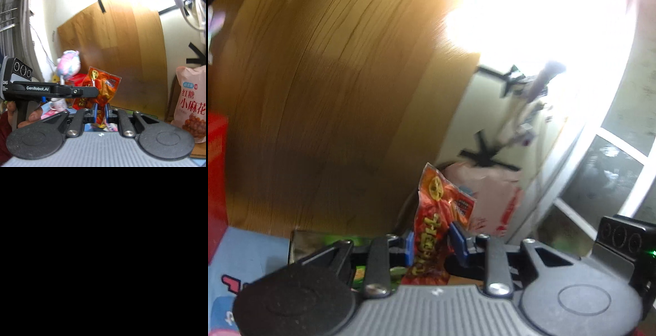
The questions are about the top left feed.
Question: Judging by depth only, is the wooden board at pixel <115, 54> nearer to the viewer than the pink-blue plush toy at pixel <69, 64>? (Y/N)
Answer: Y

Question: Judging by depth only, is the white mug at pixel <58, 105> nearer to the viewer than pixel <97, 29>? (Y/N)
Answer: N

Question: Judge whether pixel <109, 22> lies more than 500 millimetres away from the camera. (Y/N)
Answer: N

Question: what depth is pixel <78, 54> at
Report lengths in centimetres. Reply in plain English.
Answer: Along the camera's viewing axis, pixel <78, 54> is 53.9 centimetres out.

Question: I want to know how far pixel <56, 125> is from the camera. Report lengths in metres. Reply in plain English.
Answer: The distance between the lens and pixel <56, 125> is 0.062 metres.

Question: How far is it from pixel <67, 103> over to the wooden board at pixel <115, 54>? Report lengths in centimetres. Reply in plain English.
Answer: A string stretched from pixel <67, 103> to the wooden board at pixel <115, 54> would measure 46.9 centimetres.

